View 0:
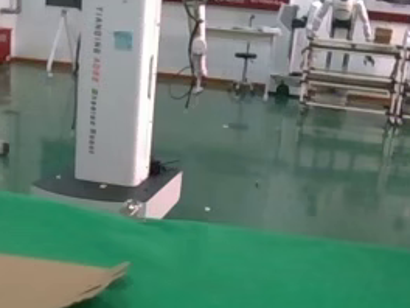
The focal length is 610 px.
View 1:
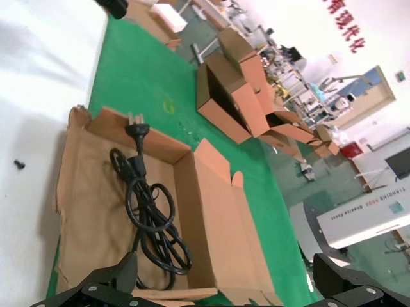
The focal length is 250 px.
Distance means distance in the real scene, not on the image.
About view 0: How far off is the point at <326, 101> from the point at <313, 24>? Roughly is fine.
0.9 m
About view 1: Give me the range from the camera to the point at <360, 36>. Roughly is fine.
4.8 m
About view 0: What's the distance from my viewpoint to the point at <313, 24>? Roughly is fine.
6.7 m
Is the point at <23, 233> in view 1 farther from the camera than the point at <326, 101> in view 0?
Nope
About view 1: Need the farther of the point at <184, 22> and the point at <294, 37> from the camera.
The point at <294, 37>
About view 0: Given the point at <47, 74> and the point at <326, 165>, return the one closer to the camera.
The point at <326, 165>
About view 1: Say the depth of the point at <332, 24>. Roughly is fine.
4.7 m
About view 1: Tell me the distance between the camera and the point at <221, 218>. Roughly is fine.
0.5 m
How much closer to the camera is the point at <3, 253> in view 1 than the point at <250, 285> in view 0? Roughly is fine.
0.4 m
